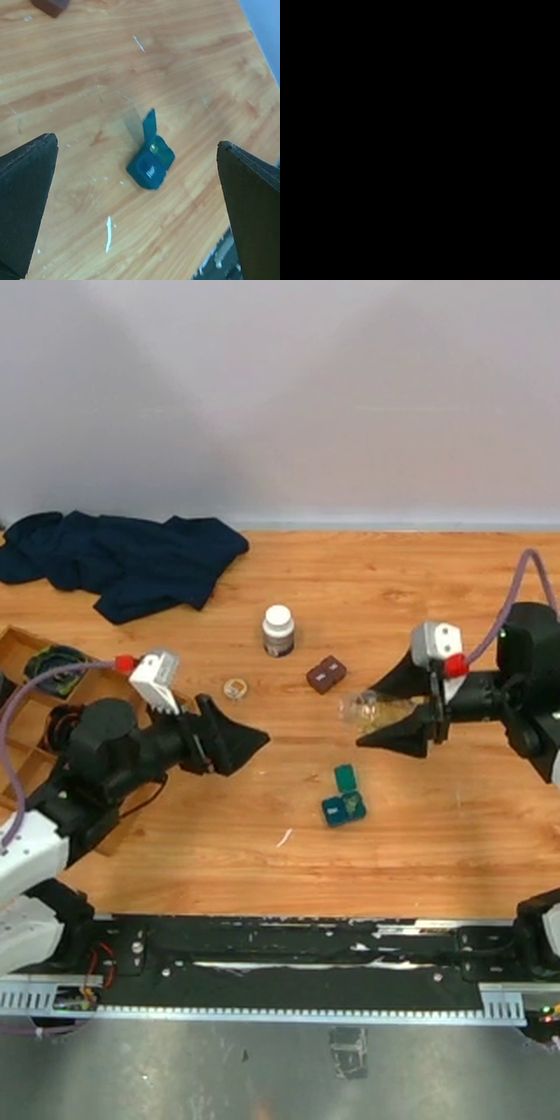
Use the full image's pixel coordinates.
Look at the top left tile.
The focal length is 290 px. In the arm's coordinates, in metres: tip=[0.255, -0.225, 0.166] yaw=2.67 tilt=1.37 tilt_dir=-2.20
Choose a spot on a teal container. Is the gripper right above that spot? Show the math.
Teal container: at (151, 161)
Going straight down, the gripper lands at: (32, 185)
Offset right in the image ≈ 0.122 m
Offset up in the image ≈ 0.040 m
Image right, in the arm's axes = (cos(yaw), sin(yaw)) = (cos(2.67), sin(2.67)) = (-0.891, 0.454)
Image up, in the arm's axes = (-sin(yaw), cos(yaw)) = (-0.454, -0.891)
Move = offset right × image right + offset up × image up = 0.122 × (-0.891, 0.454) + 0.040 × (-0.454, -0.891) = (-0.127, 0.020) m
Goal = tip + move = (0.255, -0.225) + (-0.127, 0.020) = (0.128, -0.205) m
Distance to move = √((-0.127)² + 0.020²) = 0.129 m
Lined up (within 0.02 m)? 0.129 ≥ 0.02, so no
